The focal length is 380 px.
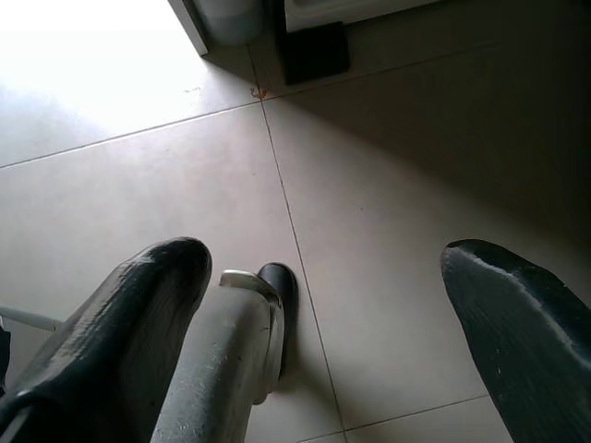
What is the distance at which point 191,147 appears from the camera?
2.172ft

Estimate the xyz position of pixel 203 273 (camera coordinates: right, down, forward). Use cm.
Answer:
(-2.5, 1.5, 10.1)

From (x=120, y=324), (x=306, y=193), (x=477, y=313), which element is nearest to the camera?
(x=120, y=324)

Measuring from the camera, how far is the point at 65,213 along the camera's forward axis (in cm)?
66.5

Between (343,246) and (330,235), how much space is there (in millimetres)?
30

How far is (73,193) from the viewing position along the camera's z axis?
26.25 inches

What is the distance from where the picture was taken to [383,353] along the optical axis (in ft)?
2.051

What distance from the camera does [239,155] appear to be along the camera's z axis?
2.156 feet

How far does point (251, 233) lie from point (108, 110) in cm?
34.8

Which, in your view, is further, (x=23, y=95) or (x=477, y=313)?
(x=23, y=95)

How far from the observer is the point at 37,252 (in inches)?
26.12

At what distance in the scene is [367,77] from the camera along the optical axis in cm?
66.3

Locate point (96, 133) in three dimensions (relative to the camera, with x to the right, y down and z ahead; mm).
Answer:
(-363, -155, 671)

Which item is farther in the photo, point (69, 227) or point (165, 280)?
point (69, 227)

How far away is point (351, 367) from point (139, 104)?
0.595 m

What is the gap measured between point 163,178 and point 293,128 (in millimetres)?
247

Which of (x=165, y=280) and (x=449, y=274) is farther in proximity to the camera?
(x=449, y=274)

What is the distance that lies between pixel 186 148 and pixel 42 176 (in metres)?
0.271

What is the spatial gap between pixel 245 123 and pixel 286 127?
0.075 metres

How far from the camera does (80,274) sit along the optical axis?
2.151ft

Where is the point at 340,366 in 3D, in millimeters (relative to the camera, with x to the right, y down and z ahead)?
(75, 251, 626)

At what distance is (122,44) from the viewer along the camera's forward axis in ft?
2.222

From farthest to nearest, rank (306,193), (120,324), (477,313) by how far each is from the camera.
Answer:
1. (306,193)
2. (477,313)
3. (120,324)
